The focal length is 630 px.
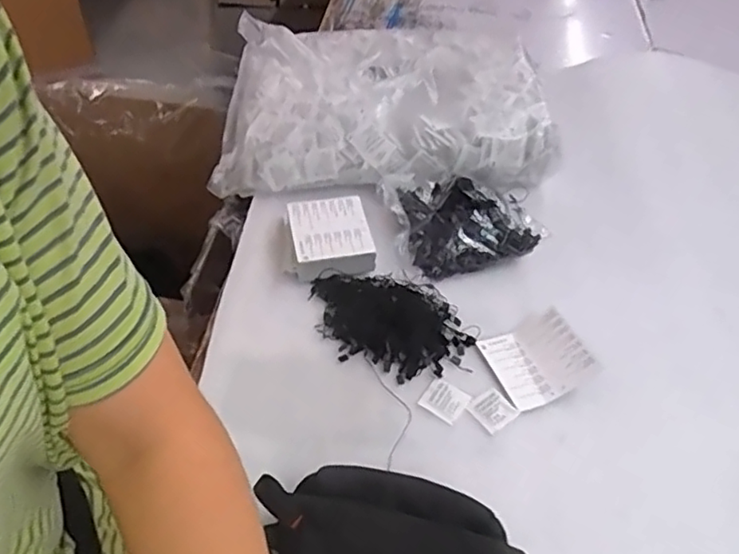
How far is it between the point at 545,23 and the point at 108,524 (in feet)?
4.011

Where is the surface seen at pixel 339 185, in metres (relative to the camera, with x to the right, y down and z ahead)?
(-0.040, -0.121, 0.827)

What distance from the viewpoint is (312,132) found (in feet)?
2.732

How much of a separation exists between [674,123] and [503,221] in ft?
1.907

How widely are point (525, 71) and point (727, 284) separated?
673 mm

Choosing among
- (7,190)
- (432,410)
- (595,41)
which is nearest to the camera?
(7,190)

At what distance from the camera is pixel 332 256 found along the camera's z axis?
718 millimetres

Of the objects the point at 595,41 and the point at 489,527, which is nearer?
the point at 489,527

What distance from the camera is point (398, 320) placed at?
0.678m

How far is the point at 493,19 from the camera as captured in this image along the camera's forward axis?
119.3 cm

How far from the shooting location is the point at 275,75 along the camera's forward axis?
90.4 cm

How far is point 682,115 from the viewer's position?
111.4 centimetres

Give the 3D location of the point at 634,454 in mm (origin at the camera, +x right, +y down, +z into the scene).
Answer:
(246, 166, 593)

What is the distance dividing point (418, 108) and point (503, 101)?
0.122 meters

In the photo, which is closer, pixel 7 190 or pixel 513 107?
pixel 7 190

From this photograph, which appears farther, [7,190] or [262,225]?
[262,225]

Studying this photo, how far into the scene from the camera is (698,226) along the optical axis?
124.6 centimetres

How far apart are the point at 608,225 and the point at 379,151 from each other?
737 millimetres

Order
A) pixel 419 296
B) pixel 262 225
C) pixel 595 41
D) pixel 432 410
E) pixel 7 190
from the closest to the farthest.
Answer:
pixel 7 190, pixel 432 410, pixel 419 296, pixel 262 225, pixel 595 41

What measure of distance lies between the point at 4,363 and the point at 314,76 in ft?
2.347

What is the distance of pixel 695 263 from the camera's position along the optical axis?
4.273ft

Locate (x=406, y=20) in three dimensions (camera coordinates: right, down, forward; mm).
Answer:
(71, -501, 1232)

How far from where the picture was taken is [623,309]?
1.435m
